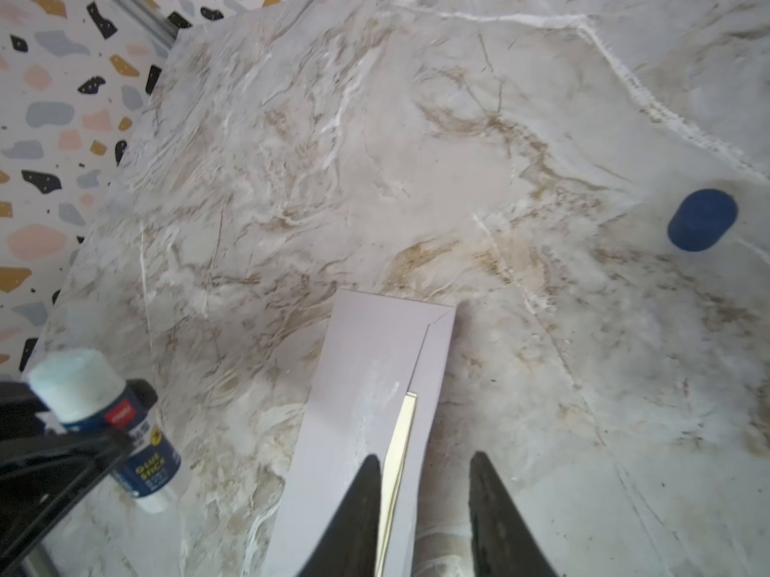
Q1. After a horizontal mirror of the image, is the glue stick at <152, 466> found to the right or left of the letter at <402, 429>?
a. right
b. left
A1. a.

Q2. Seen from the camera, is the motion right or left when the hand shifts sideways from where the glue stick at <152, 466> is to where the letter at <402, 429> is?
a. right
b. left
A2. a.

